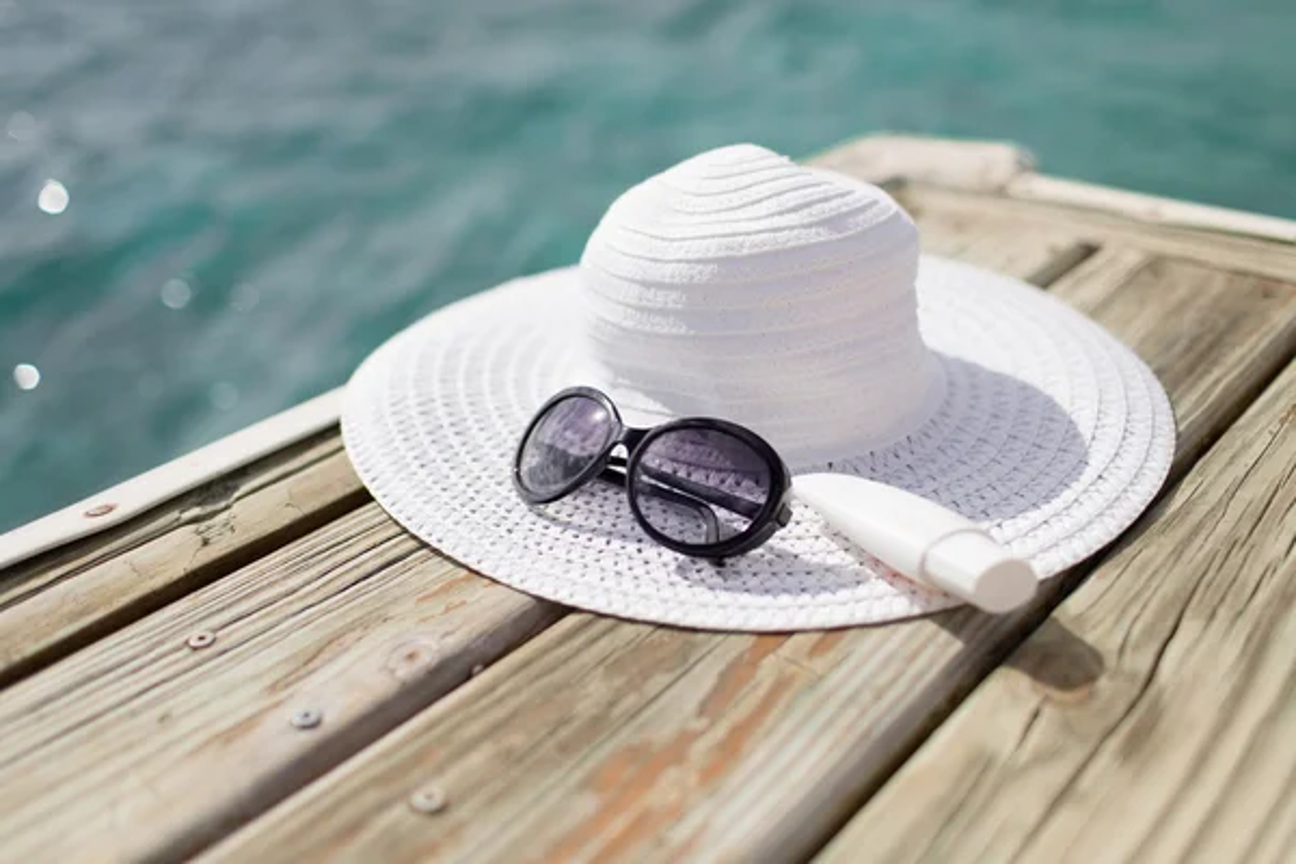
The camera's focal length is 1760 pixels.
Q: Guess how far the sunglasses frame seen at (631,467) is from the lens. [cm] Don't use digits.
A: eighty-five centimetres
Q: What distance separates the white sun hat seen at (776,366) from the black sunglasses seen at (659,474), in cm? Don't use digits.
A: eight centimetres
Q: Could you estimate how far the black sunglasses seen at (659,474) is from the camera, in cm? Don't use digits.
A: eighty-five centimetres
